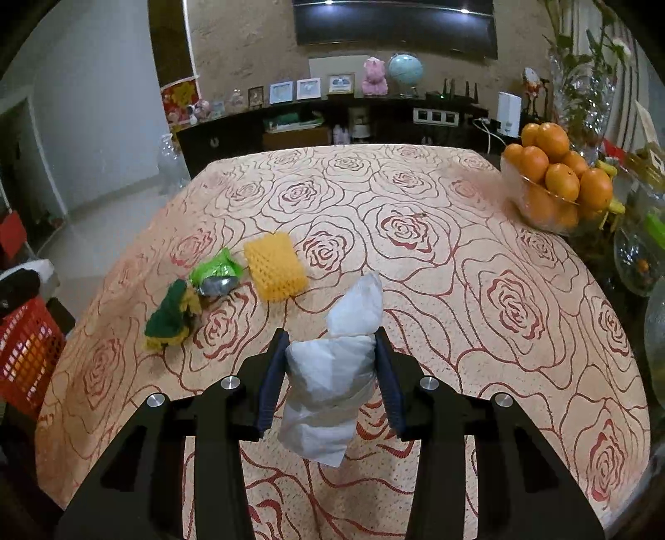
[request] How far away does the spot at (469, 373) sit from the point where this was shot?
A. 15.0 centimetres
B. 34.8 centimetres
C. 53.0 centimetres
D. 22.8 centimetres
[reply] A
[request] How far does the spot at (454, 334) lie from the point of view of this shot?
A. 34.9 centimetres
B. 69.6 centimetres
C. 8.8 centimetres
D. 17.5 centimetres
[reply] D
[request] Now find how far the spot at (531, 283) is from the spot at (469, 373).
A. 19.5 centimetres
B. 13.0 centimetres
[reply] B
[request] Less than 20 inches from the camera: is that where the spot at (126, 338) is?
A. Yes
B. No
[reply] A
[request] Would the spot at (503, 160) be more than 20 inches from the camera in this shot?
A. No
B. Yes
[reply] A
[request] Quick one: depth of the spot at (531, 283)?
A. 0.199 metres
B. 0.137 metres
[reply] A
